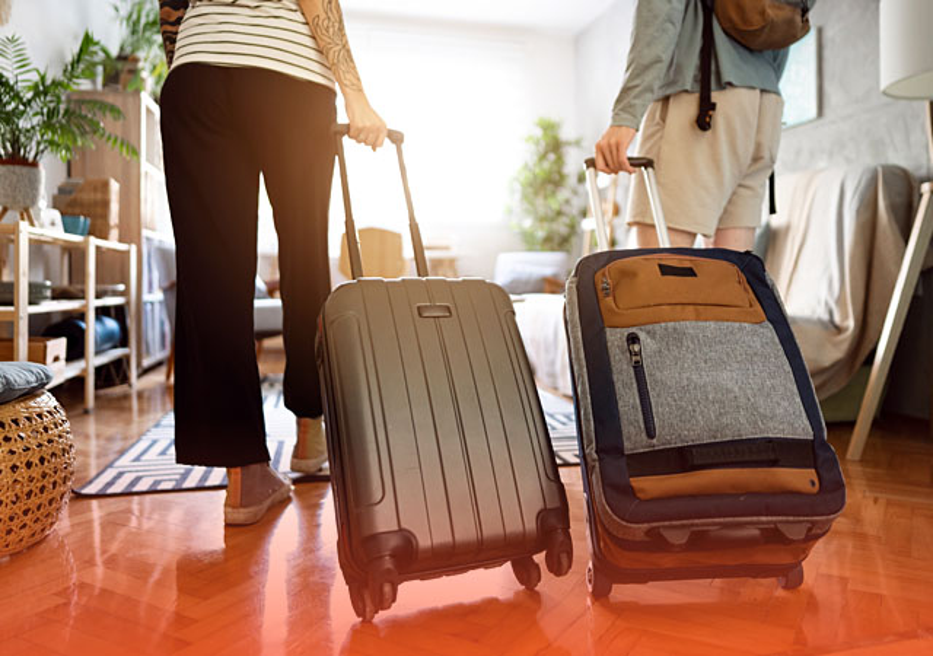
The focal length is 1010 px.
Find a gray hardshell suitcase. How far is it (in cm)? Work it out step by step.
Position in the image: (435, 432)
Opposite edges: (343, 126), (465, 567)
Span in pixels = sqrt((465 - 343)^2 + (567 - 126)^2) = 458 px
True span ≈ 85.3 cm
Distance from the camera = focal length * true span / span in pixels = 1010 * 85.3 / 458 = 188.1 cm
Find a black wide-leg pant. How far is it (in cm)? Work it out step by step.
Position in the image: (225, 245)
Opposite edges: (231, 464), (251, 70)
Span in pixels = sqrt((251 - 231)^2 + (464 - 70)^2) = 395 px
True span ≈ 86.6 cm
Distance from the camera = focal length * true span / span in pixels = 1010 * 86.6 / 395 = 221.4 cm
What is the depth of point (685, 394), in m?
1.87
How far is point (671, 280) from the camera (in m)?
1.96
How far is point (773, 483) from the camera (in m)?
1.84
